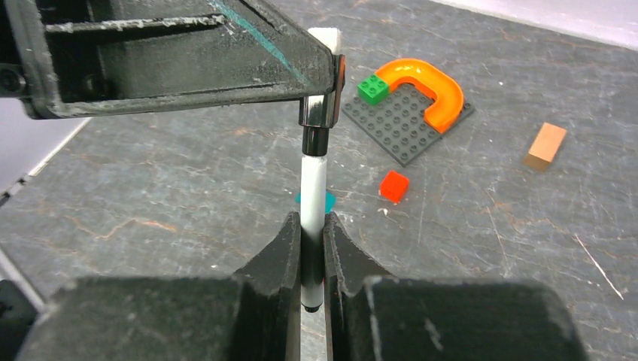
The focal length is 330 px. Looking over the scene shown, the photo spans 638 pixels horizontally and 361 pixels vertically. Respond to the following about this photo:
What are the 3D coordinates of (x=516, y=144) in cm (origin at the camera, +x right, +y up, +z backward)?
(24.7, 4.6, -40.1)

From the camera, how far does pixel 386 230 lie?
1.254ft

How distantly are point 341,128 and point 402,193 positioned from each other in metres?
0.134

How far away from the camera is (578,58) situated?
1.447 feet

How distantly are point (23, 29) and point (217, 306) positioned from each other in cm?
10.4

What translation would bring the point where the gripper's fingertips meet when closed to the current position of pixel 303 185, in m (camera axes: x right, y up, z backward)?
(-0.004, 0.015, 0.028)

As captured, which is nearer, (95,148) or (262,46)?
(262,46)

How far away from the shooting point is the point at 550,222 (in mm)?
354

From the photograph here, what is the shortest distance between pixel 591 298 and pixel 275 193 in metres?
0.358

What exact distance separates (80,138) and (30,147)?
11.6 centimetres

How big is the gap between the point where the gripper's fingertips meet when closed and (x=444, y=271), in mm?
258

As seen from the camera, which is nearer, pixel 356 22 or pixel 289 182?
pixel 289 182

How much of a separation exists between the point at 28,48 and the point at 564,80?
1.775 ft

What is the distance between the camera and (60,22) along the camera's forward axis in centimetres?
9.1

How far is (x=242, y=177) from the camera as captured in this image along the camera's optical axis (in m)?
0.451

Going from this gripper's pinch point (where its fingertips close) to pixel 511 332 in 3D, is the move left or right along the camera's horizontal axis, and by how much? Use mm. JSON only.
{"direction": "right", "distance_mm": 20}

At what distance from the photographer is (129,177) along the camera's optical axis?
487 millimetres

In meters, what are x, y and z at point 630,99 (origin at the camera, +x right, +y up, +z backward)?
(0.389, 0.102, -0.401)

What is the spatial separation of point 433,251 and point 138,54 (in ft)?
1.122

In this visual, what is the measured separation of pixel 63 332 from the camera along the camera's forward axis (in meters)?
0.031

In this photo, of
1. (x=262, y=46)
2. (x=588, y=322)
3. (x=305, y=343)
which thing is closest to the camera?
(x=305, y=343)

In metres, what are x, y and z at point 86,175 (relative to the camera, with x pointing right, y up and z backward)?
(-0.362, 0.009, -0.505)

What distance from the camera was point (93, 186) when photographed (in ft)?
1.613

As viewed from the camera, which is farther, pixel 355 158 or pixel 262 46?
pixel 355 158

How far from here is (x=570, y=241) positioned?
342mm

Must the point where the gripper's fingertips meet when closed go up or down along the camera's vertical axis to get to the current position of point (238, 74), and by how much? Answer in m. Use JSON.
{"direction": "up", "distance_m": 0.049}

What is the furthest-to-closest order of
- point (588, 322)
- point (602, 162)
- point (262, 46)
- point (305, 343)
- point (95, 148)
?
point (95, 148)
point (602, 162)
point (588, 322)
point (262, 46)
point (305, 343)
